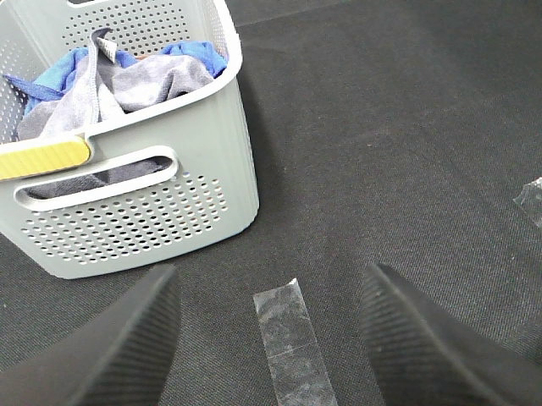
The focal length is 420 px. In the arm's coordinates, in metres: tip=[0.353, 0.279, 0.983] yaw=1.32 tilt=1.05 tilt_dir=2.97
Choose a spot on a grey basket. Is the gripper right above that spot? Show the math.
Grey basket: pixel (169, 211)
Going straight down, the gripper lands: below the picture
Error right in the picture: about -0.108 m
Error up in the picture: about 0.164 m
Picture right, in the arm's axes = (cos(yaw), sin(yaw)) = (cos(1.32), sin(1.32)) = (0.248, 0.969)
Picture up, in the arm's axes = (-sin(yaw), cos(yaw)) = (-0.969, 0.248)
Move = error right * picture right + error up * picture up = -0.108 * (0.248, 0.969) + 0.164 * (-0.969, 0.248) = (-0.186, -0.064) m
Goal = tip + move = (0.353, 0.279) + (-0.186, -0.064) = (0.167, 0.215) m
Distance to move = sqrt((-0.186)^2 + (-0.064)^2) = 0.197 m
Lined up (within 0.02 m)? 0.197 >= 0.02, so no
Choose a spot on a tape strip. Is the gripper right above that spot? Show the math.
Tape strip: pixel (288, 339)
Going straight down, the gripper lands: below the picture
Error right in the picture: about -0.010 m
Error up in the picture: about 0.075 m
Picture right, in the arm's axes = (cos(yaw), sin(yaw)) = (cos(1.32), sin(1.32)) = (0.248, 0.969)
Picture up, in the arm's axes = (-sin(yaw), cos(yaw)) = (-0.969, 0.248)
Move = error right * picture right + error up * picture up = -0.010 * (0.248, 0.969) + 0.075 * (-0.969, 0.248) = (-0.075, 0.009) m
Goal = tip + move = (0.353, 0.279) + (-0.075, 0.009) = (0.278, 0.288) m
Distance to move = sqrt((-0.075)^2 + 0.009^2) = 0.076 m
Lined up (within 0.02 m)? 0.076 >= 0.02, so no
